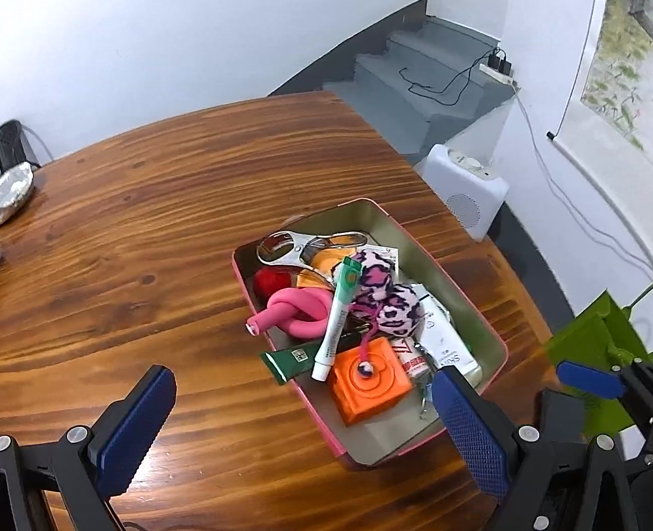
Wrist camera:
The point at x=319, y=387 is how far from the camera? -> 26.5 cm
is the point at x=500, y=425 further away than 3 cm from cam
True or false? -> True
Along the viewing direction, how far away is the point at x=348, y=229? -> 36.8 cm
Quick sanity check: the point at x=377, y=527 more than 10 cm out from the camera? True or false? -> True
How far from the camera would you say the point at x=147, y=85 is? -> 141.5 cm
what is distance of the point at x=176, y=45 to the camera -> 129.9 cm
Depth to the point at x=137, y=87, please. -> 139.9 cm
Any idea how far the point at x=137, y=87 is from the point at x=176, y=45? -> 35.5 cm
